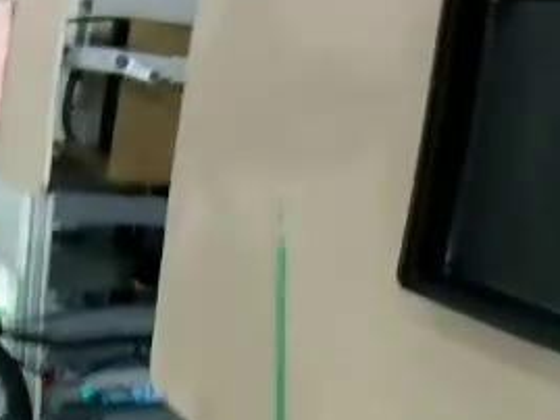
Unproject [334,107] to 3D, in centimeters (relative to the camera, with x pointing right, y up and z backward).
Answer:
(3.8, 7.4, -52.7)

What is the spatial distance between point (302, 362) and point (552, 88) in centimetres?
27.2

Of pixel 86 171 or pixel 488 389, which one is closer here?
pixel 488 389

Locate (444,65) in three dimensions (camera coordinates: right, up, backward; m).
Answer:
(0.092, 0.083, -0.410)

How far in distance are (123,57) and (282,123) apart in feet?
3.57

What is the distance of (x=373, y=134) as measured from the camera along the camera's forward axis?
49.4 centimetres

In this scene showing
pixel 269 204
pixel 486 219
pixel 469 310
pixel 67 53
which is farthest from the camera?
pixel 67 53

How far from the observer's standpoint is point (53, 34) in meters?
1.52

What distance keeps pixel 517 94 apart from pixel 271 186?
0.23 m

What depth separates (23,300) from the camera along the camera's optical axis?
61.82 inches

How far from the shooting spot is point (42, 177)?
148.6 centimetres

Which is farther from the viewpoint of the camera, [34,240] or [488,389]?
[34,240]

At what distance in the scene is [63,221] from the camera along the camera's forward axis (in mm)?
1676

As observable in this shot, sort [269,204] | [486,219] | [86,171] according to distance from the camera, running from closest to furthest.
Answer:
[486,219] → [269,204] → [86,171]

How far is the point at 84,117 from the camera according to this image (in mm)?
2209

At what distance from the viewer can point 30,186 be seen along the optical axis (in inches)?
61.47

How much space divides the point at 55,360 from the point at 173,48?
83.6 cm

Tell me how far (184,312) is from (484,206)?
351 millimetres

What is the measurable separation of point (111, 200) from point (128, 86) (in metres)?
0.30

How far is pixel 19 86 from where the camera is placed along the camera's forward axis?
5.480 ft

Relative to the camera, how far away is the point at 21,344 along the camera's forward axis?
5.116 feet

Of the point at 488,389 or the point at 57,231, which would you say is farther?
the point at 57,231

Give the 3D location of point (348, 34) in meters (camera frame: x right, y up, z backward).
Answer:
(0.048, 0.125, -0.520)
